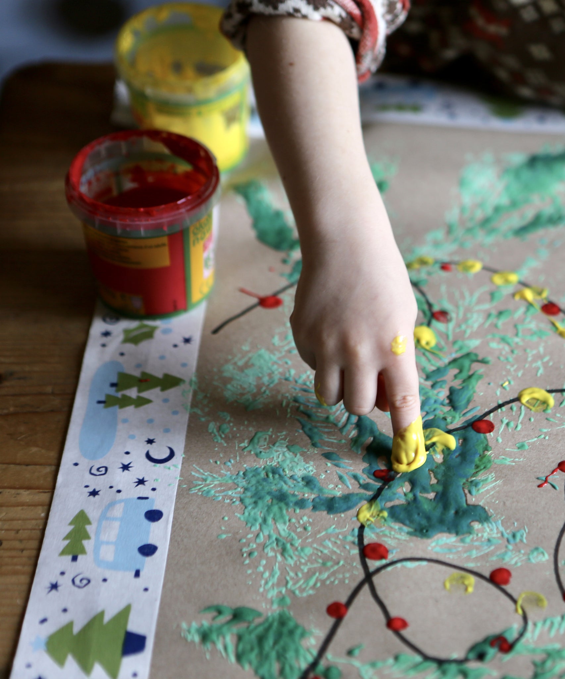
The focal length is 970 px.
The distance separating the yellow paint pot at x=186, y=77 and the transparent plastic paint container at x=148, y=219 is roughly 14 centimeters.
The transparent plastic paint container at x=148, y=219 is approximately 7 centimeters in width.
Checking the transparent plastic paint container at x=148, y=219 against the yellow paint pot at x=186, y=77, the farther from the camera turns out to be the yellow paint pot.
